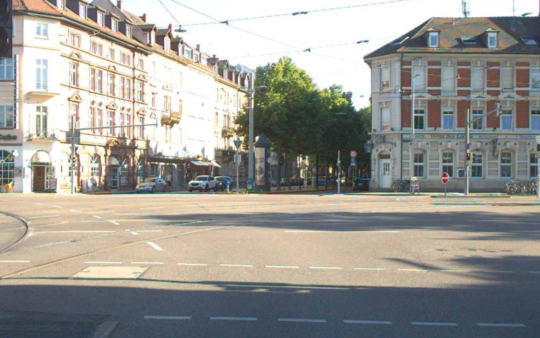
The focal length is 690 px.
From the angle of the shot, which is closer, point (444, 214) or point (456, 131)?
point (444, 214)

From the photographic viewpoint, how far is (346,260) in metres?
11.5

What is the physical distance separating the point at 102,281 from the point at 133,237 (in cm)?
574

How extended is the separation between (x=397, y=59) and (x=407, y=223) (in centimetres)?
4079

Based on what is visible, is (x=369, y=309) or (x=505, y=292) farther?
(x=505, y=292)

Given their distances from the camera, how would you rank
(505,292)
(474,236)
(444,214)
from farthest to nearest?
1. (444,214)
2. (474,236)
3. (505,292)

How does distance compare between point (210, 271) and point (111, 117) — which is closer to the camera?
point (210, 271)

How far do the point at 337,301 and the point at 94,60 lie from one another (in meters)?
60.8

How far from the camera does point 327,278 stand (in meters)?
9.61

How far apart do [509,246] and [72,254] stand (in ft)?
28.4

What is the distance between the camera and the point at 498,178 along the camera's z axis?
58.3 meters

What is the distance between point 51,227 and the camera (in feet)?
56.5

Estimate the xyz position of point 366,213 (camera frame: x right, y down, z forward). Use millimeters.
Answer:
(3303, 1444, 23659)

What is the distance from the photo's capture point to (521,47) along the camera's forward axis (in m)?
58.6

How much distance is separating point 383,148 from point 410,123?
3056 mm

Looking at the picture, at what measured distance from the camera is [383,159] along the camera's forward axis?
2346 inches

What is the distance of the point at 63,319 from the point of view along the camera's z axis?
6.70 meters

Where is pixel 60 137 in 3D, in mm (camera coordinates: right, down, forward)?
(-17991, -2565, 58462)

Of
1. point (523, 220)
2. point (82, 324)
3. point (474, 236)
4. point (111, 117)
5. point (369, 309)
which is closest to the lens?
point (82, 324)

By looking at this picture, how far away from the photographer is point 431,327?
6.93 m

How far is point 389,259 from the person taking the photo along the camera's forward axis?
11838 mm

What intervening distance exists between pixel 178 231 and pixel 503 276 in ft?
26.5

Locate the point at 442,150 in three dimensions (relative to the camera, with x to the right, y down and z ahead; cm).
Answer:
(1459, -152, 5836)
